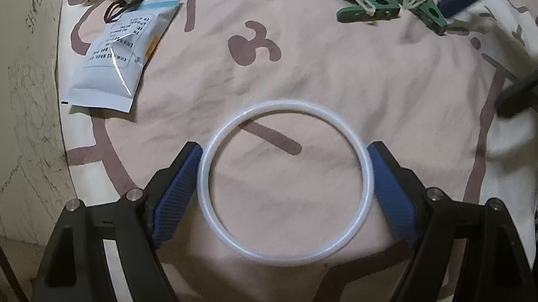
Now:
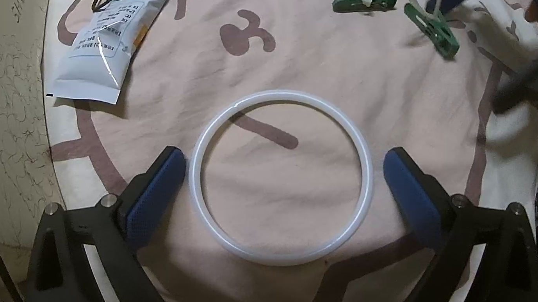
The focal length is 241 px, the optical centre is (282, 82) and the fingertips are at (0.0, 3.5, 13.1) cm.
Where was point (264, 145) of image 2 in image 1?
[270, 151]
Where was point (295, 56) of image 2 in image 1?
[300, 65]
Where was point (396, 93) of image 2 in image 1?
[397, 102]
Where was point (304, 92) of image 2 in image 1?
[308, 102]
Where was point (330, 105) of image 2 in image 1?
[332, 114]
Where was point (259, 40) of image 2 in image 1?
[265, 50]
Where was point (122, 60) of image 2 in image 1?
[134, 70]
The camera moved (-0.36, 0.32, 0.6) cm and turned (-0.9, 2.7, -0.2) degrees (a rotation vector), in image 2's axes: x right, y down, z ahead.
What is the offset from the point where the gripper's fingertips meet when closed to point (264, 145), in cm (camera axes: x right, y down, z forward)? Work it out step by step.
In image 1: (270, 151)
Lens distortion: small
Corrected for the turn = (270, 151) rotated by (0.9, -2.7, 0.2) degrees = (258, 147)
Parallax in x = 258 - 264 = -6 px, too small to triangulate
Depth ≈ 10.3 cm
Right of the camera = (x - centre x) * depth / focal length = (264 - 282) * 10.3 / 241 = -0.8 cm
Down from the camera = (y - centre y) * depth / focal length = (145 - 82) * 10.3 / 241 = 2.7 cm
From the fingertips = (right, down, depth) - fingertips = (-0.8, 2.7, 10.3) - (0.0, 3.5, 13.1) = (-0.8, -0.8, -2.8) cm
Would the fingertips close on that exact spot? maybe
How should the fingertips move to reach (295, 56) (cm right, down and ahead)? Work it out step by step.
In image 1: (300, 65)
Lens distortion: small
Corrected for the turn = (300, 65) rotated by (0.9, -2.7, 0.2) degrees = (289, 61)
Parallax in x = 289 - 295 = -6 px, too small to triangulate
Depth ≈ 12.8 cm
Right of the camera = (x - centre x) * depth / focal length = (295 - 282) * 12.8 / 241 = 0.7 cm
Down from the camera = (y - centre y) * depth / focal length = (56 - 82) * 12.8 / 241 = -1.4 cm
From the fingertips = (right, down, depth) - fingertips = (0.7, -1.4, 12.8) - (0.0, 3.5, 13.1) = (0.7, -4.9, -0.3) cm
Would the fingertips close on that exact spot? no
